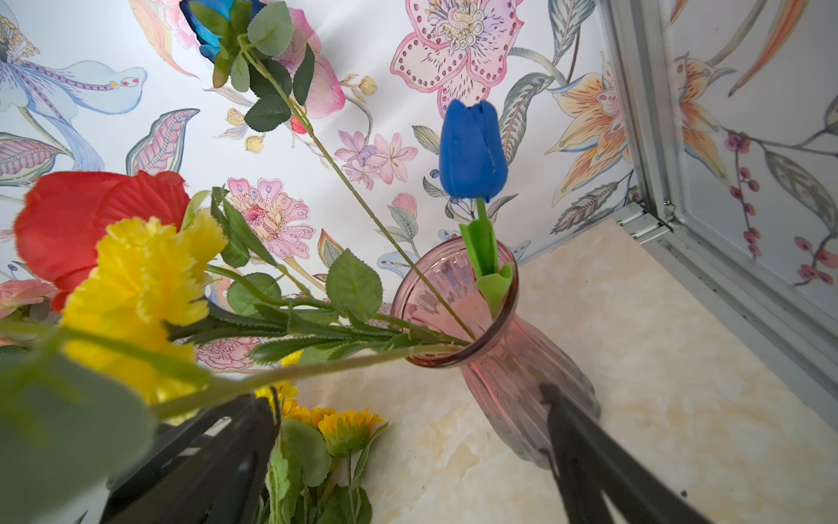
Operator: tcp to the blue tulip at (x=473, y=153) along the approach axis, how far
Answer in a sentence.
Robot: The blue tulip at (x=473, y=153) is 7.5 centimeters ahead.
Operator: Sideways adjustment for the yellow pompom flower at (x=135, y=290)? Answer in a sentence.
Robot: It comes to 8.6 centimeters to the left.
Operator: quick check: the blue tulip at (x=473, y=153) left or right of the tool tip
Answer in a sentence.
Robot: The answer is right.
Operator: How far is it, along the gripper's heading, from the fingertips to the yellow pompom flower at (x=135, y=290)? Tell me briefly.
Robot: 1.3 centimeters ahead.
